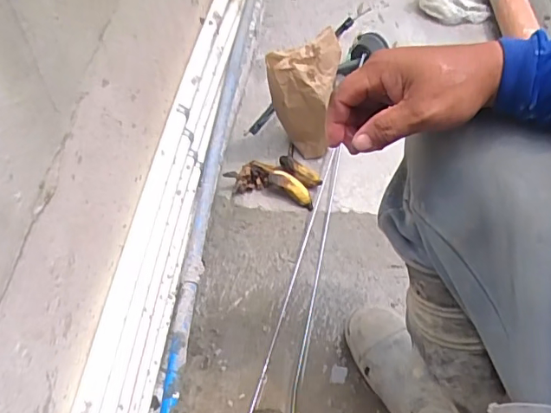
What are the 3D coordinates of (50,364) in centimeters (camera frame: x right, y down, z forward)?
(-19.6, 14.1, 45.7)

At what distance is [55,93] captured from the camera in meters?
0.43

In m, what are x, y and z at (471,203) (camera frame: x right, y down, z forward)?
(0.171, -0.002, 0.421)

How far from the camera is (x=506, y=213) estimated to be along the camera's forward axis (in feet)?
1.31

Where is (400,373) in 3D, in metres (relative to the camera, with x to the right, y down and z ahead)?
(0.175, 0.233, 0.676)

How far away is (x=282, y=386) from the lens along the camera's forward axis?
2.447ft

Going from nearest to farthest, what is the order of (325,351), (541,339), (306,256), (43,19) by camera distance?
(541,339) < (43,19) < (325,351) < (306,256)

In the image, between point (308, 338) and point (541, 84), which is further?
point (308, 338)

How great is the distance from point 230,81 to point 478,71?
0.62m

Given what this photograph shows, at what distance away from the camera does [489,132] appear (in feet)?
1.36

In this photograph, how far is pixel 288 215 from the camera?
0.94 meters

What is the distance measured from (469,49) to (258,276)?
0.56 metres

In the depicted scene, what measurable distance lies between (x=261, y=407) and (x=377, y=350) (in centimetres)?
19.0

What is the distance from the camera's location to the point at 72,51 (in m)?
0.46

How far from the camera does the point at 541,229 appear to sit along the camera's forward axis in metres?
0.38

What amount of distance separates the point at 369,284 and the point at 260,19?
28.52 inches

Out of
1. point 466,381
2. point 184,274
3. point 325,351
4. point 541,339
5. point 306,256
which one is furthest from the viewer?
point 306,256

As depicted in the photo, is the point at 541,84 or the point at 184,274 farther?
the point at 184,274

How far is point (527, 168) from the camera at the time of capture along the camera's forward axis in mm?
398

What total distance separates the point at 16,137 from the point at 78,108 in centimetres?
10.3

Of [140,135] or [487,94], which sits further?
[140,135]

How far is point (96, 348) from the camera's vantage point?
534 mm

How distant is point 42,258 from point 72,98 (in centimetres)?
14.4
